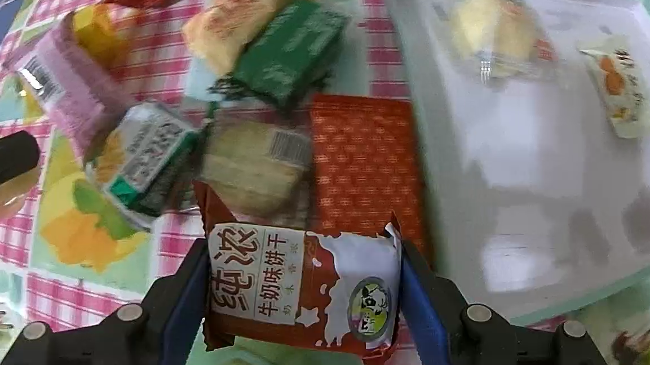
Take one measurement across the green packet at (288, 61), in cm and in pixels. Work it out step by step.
Real span ≈ 4.5 cm
Endpoints: (259, 36), (314, 84)
Apparent span = √((314 - 259)² + (84 - 36)²) = 73 px
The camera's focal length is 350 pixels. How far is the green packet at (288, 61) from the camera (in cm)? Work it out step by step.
Distance from the camera = focal length · real span / apparent span = 350 · 4.5 / 73 = 21.6 cm
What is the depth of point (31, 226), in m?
0.21
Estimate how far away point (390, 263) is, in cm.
10.3
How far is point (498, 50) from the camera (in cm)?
16.5
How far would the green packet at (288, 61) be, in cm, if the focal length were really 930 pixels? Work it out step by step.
Distance from the camera = focal length · real span / apparent span = 930 · 4.5 / 73 = 57.3 cm
